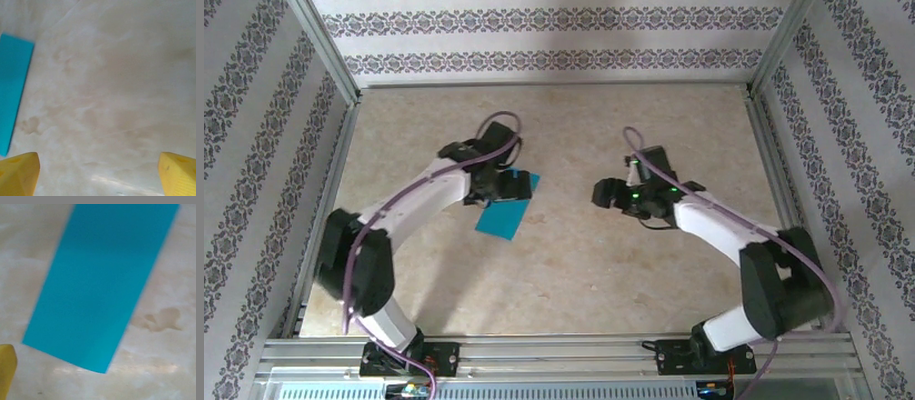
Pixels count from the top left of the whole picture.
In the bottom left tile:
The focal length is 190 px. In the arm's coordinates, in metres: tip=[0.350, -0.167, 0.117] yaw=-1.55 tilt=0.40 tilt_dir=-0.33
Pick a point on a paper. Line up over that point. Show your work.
Paper: at (103, 271)
Going straight down, the gripper lands at: (91, 312)
Gap right in the picture ≈ 0.013 m
Gap up in the picture ≈ 0.042 m
Picture right, in the arm's axes = (cos(yaw), sin(yaw)) = (cos(-1.55), sin(-1.55)) = (0.021, -1.000)
Picture up, in the arm's axes = (-sin(yaw), cos(yaw)) = (1.000, 0.021)
Move = gap right × picture right + gap up × picture up = 0.013 × (0.021, -1.000) + 0.042 × (1.000, 0.021) = (0.042, -0.012) m
Target = tip + move = (0.350, -0.167) + (0.042, -0.012) = (0.392, -0.179) m
Distance to move = √(0.042² + (-0.012)²) = 0.044 m
Lined up before the move (within 0.02 m)? 0.044 ≥ 0.02, so no
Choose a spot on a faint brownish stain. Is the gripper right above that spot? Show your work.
Faint brownish stain: at (160, 319)
Going straight down, the gripper lands at: (91, 312)
Gap right in the picture ≈ 0.076 m
Gap up in the picture ≈ -0.011 m
Picture right, in the arm's axes = (cos(yaw), sin(yaw)) = (cos(-1.55), sin(-1.55)) = (0.021, -1.000)
Picture up, in the arm's axes = (-sin(yaw), cos(yaw)) = (1.000, 0.021)
Move = gap right × picture right + gap up × picture up = 0.076 × (0.021, -1.000) + (-0.011) × (1.000, 0.021) = (-0.009, -0.076) m
Target = tip + move = (0.350, -0.167) + (-0.009, -0.076) = (0.341, -0.243) m
Distance to move = √((-0.009)² + (-0.076)²) = 0.077 m
Lined up (within 0.02 m)? 0.077 ≥ 0.02, so no
